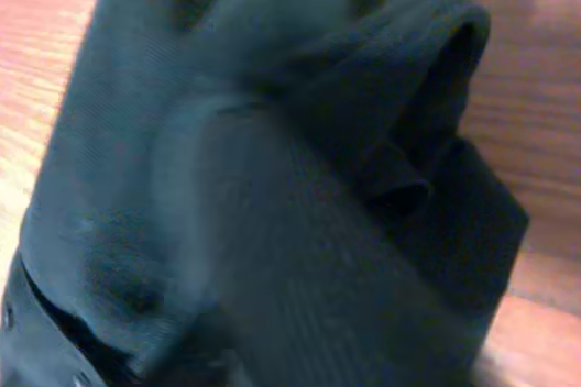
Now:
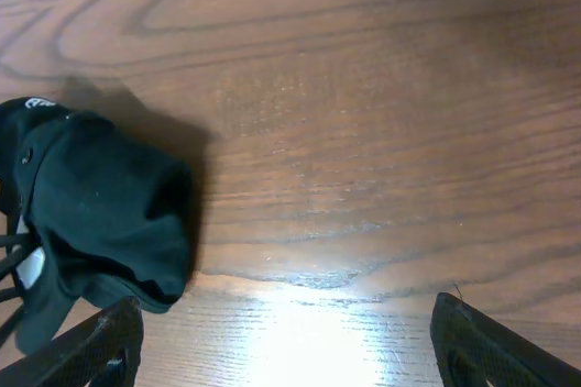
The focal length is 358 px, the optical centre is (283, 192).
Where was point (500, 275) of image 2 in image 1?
out of view
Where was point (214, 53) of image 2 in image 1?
out of view
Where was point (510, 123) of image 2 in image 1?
out of view
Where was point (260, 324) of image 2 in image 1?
out of view
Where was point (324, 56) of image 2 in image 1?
out of view
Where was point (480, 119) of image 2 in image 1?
out of view
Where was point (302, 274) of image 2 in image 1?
out of view
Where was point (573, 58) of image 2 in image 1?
out of view
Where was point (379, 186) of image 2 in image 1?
out of view
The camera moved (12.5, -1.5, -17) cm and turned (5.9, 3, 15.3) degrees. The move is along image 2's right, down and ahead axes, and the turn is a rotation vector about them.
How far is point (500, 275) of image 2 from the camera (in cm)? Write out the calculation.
Match in image 1: out of view, so can't triangulate
Depth by eye ≈ 22.4 cm
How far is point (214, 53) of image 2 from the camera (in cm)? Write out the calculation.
Match in image 1: out of view, so can't triangulate
Depth by eye ≈ 29.6 cm
